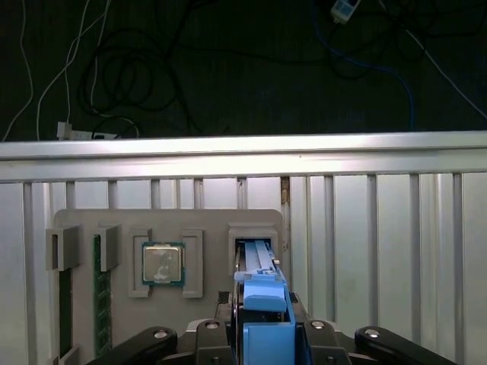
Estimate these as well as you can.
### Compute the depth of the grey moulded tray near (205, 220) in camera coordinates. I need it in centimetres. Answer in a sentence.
The grey moulded tray near (205, 220) lies at roughly 26.6 centimetres from the camera.

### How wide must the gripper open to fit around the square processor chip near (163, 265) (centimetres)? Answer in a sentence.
Edge to edge, the square processor chip near (163, 265) spans 3.6 centimetres.

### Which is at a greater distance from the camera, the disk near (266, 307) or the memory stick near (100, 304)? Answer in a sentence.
Between the disk near (266, 307) and the memory stick near (100, 304), the greater distance from the camera belongs to the memory stick.

